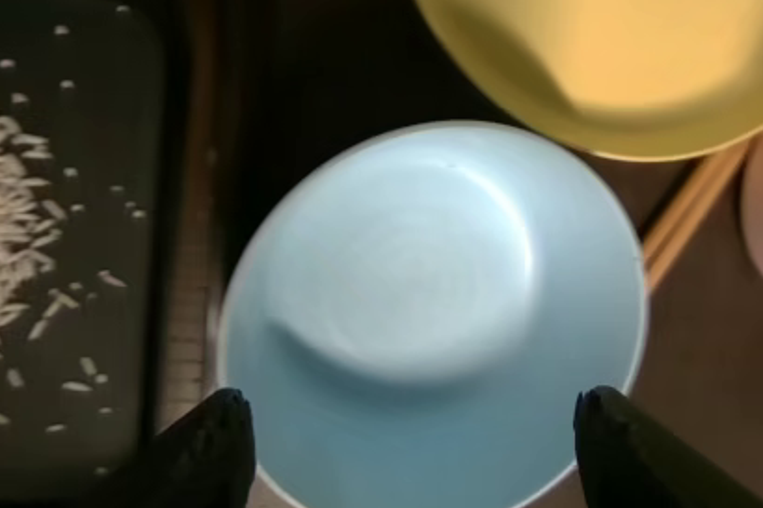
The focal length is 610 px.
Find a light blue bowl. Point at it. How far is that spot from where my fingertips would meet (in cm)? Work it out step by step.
Where the fingertips would meet: at (404, 419), depth ≈ 9.5 cm
Light blue bowl: at (434, 326), depth ≈ 20.9 cm
Forward = object depth - fingertip depth = 20.9 - 9.5 = 11.4 cm
Right of the fingertips ≈ 0.9 cm
Down from the fingertips ≈ 0.8 cm
Straight-line distance = sqrt(forward^2 + right^2 + down^2) = sqrt(11.4^2 + 0.9^2 + 0.8^2) = 11.5 cm
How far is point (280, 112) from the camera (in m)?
0.182
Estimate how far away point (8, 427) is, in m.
0.182
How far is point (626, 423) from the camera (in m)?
0.077
